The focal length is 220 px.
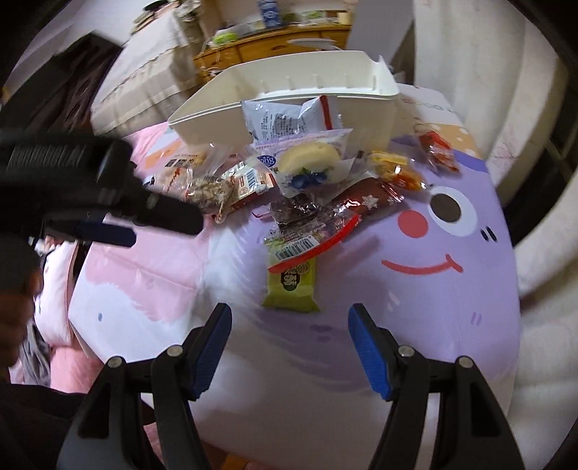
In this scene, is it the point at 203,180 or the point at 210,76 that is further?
the point at 210,76

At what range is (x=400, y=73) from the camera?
49.4cm

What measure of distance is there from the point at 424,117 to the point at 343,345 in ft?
1.22

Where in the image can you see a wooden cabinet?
[275,47]

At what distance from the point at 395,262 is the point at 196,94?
40.1 centimetres

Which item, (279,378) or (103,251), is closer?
(279,378)

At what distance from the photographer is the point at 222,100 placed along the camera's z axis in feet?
1.18

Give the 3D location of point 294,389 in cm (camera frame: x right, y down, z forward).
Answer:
(0.3, 11.4, 15.4)

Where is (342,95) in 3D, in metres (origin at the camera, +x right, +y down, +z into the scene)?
(0.053, -0.156, 0.181)

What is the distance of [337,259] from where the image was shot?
0.20 metres

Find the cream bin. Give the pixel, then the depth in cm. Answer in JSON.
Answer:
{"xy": [289, 98], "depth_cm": 19.8}

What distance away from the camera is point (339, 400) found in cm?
14.2

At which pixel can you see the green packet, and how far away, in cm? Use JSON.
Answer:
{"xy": [291, 286], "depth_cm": 17.7}

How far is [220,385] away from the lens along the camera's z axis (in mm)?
165

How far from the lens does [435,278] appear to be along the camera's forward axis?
168 millimetres

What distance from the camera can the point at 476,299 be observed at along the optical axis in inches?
5.82

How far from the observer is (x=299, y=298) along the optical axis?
172mm

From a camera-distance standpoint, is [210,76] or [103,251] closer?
[103,251]

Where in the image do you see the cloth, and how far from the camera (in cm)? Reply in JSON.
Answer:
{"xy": [434, 307], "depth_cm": 15.7}

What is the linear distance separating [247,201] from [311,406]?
0.703ft

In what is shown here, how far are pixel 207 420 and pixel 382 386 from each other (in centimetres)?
17.7
